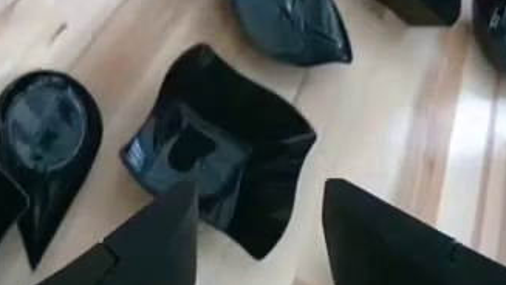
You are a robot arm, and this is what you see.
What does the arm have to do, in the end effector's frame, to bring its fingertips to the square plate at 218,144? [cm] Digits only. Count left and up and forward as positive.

1.0, -5.2, 15.8

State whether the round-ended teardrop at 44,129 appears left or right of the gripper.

left

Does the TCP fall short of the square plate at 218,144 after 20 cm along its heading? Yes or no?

no

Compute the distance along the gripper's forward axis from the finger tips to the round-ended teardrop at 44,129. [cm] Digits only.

12.1

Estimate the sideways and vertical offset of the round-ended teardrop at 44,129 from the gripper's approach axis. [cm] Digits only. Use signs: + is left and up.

9.2, -2.9

